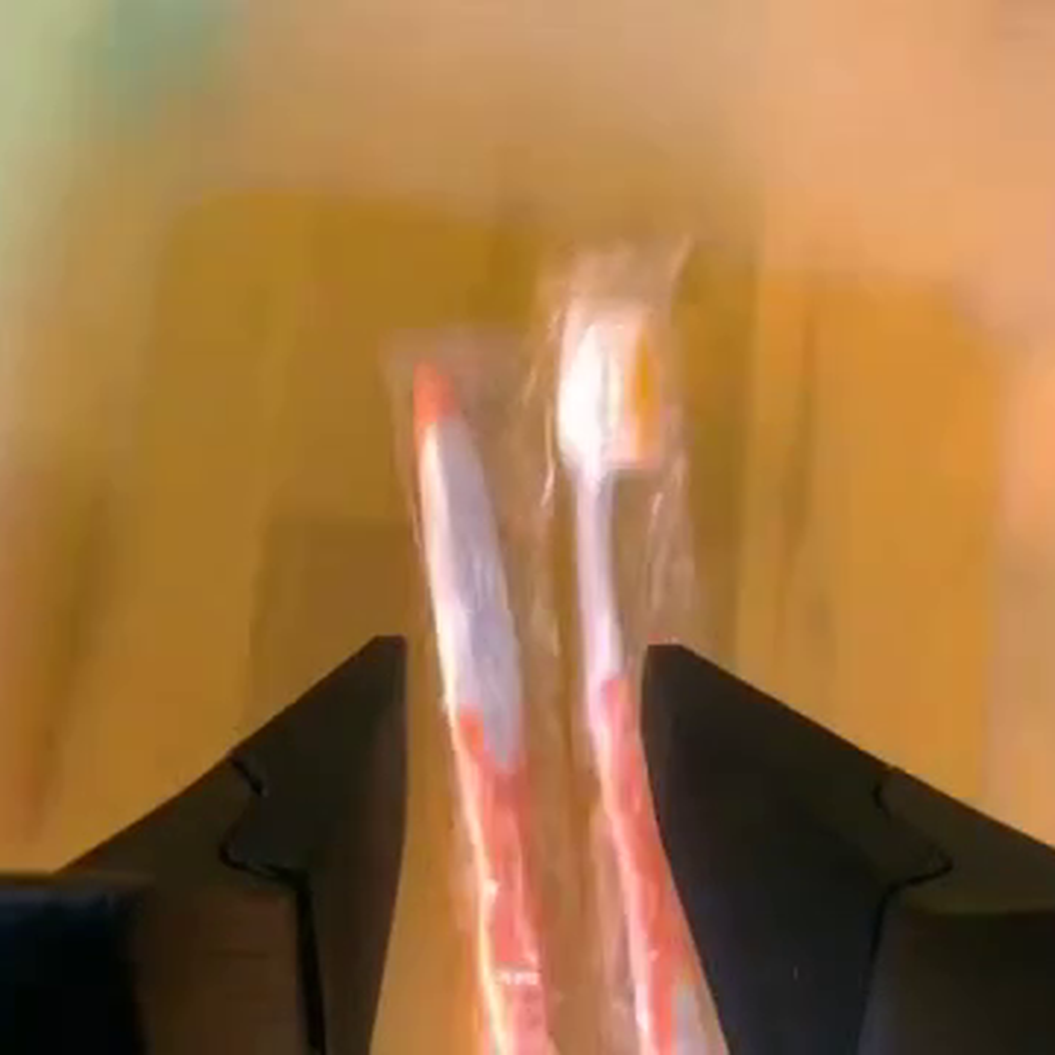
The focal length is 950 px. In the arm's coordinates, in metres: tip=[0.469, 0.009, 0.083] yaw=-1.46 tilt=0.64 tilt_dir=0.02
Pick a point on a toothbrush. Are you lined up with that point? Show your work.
Toothbrush: at (479, 654)
Where the gripper would land if it went straight down: (489, 732)
Gap right in the image ≈ -0.002 m
Gap up in the image ≈ 0.011 m
Image right, in the arm's axes = (cos(yaw), sin(yaw)) = (cos(-1.46), sin(-1.46)) = (0.111, -0.994)
Image up, in the arm's axes = (-sin(yaw), cos(yaw)) = (0.994, 0.111)
Move = gap right * image right + gap up * image up = -0.002 * (0.111, -0.994) + 0.011 * (0.994, 0.111) = (0.011, 0.003) m
Target = tip + move = (0.469, 0.009) + (0.011, 0.003) = (0.480, 0.012) m
Length of the move = sqrt(0.011^2 + 0.003^2) = 0.011 m
Lined up (within 0.02 m)? 0.011 < 0.02, so yes
